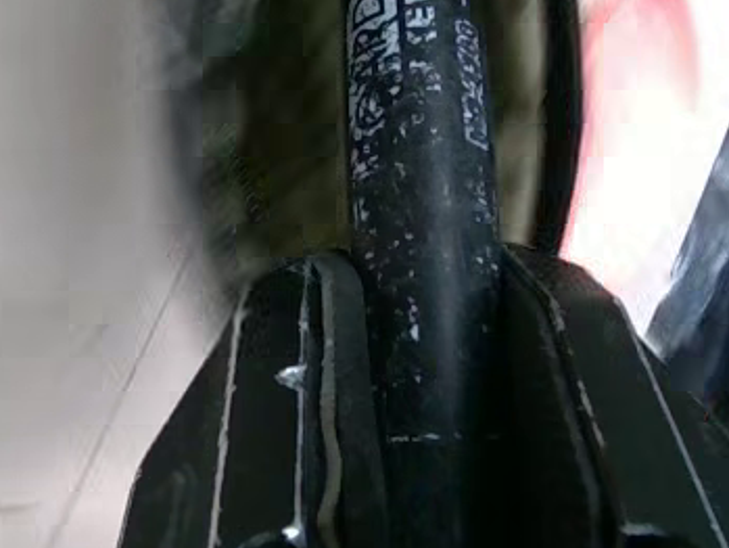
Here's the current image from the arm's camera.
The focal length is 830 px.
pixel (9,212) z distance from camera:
20.0 cm
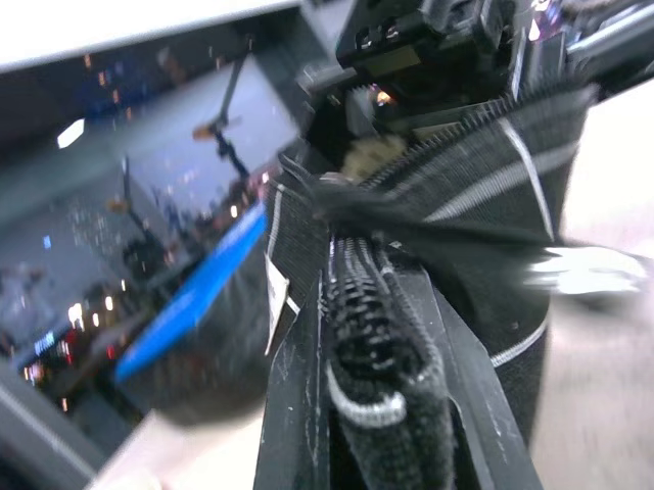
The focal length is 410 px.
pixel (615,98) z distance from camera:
54.6 cm
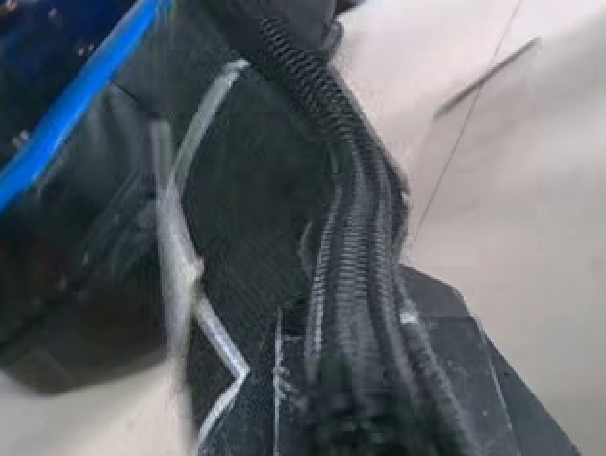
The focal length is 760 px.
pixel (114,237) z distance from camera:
36.8 cm
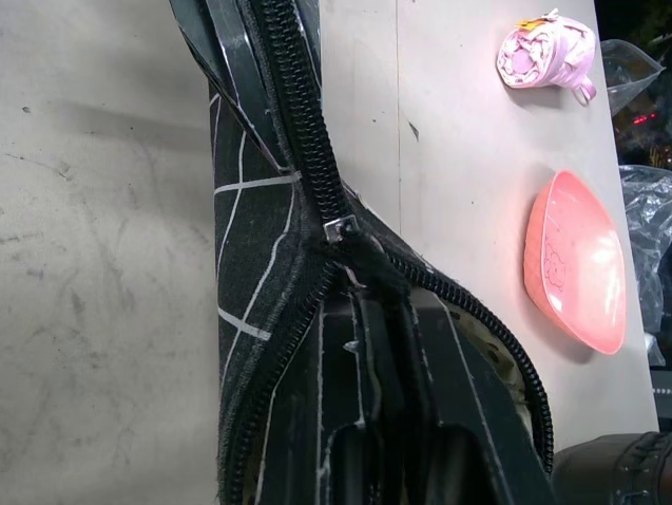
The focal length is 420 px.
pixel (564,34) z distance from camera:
35.5 cm
